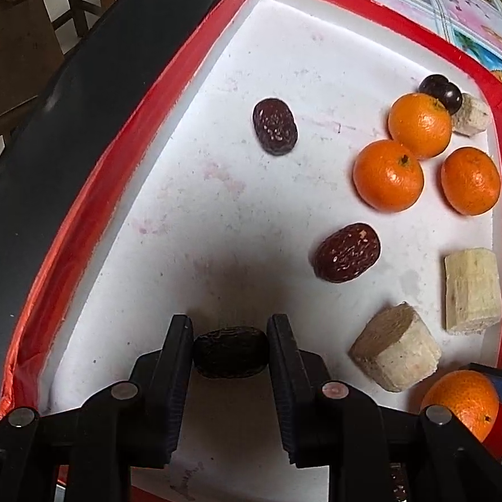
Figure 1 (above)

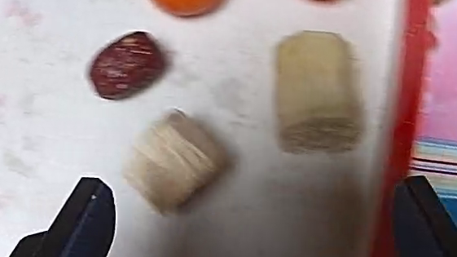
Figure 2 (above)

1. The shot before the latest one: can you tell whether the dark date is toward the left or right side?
right
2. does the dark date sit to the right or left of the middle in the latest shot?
left
